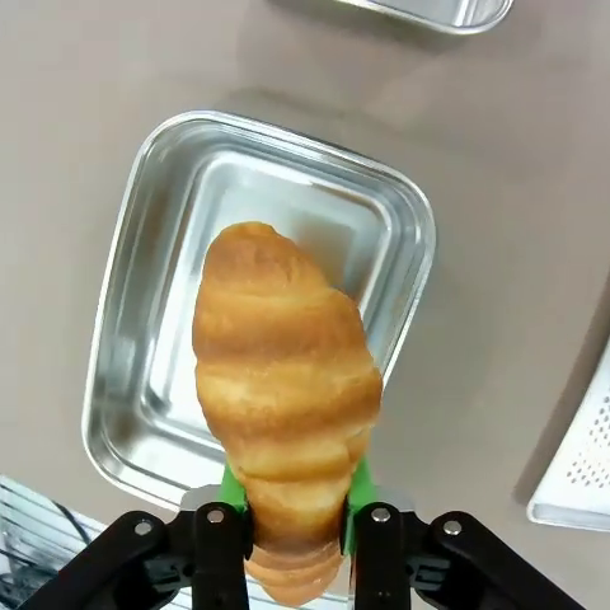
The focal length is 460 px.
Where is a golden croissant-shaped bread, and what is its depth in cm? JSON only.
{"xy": [284, 383], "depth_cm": 10.3}
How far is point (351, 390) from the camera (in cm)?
10.7
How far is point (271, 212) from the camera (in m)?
0.225
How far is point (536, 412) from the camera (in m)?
0.249
